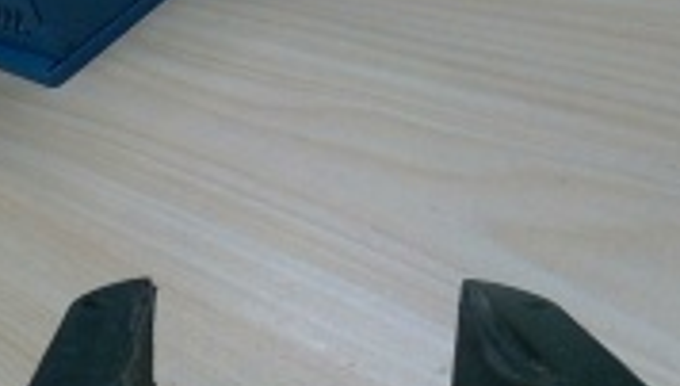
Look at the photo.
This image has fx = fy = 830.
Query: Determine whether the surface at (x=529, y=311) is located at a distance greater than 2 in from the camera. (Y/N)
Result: Y
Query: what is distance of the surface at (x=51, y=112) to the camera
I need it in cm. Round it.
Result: I'd say 28 cm.
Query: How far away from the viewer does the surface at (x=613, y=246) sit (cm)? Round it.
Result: I'd say 20 cm.
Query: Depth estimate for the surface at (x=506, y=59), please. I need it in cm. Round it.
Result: Close to 26 cm.
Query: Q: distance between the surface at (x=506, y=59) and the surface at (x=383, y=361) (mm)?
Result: Roughly 115 mm in a straight line.
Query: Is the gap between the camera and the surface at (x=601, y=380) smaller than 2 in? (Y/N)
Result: N
